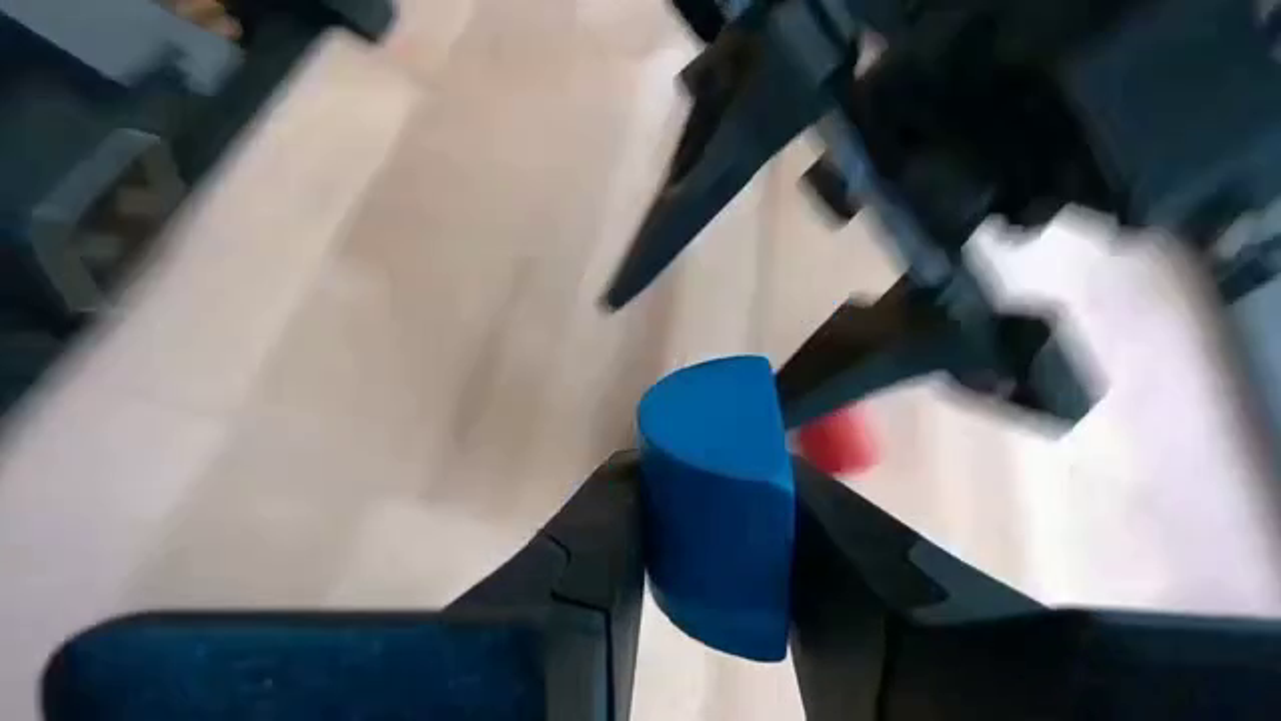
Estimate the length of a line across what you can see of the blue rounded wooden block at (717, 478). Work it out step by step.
Physical size ≈ 4.4 cm
Edge pixels: (709, 363), (729, 652)
Apparent size = √((729 - 709)² + (652 - 363)²) = 290 px
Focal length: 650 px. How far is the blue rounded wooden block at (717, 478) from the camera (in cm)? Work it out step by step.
Depth = focal length × physical size / apparent size = 650 × 4.4 / 290 = 9.9 cm
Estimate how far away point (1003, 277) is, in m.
0.470
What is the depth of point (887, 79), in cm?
16.9
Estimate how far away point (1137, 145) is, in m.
0.130
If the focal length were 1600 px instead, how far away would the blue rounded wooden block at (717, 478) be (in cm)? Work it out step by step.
Depth = focal length × physical size / apparent size = 1600 × 4.4 / 290 = 24.3 cm
